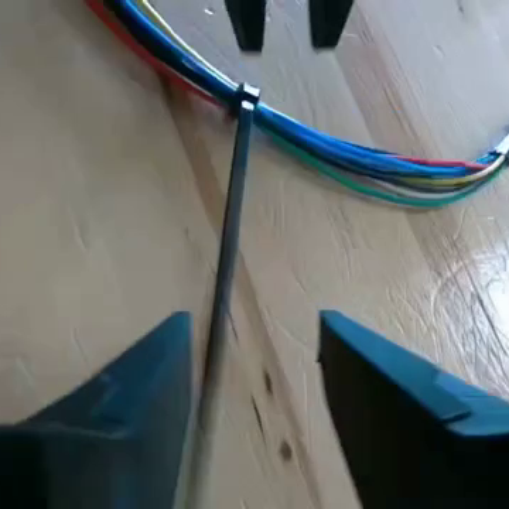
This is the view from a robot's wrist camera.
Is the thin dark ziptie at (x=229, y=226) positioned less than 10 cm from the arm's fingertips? yes
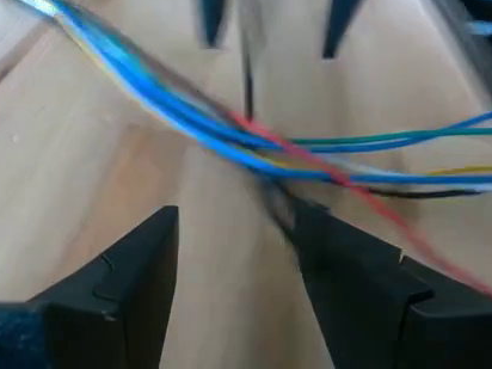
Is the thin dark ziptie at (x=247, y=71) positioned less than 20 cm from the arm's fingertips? yes
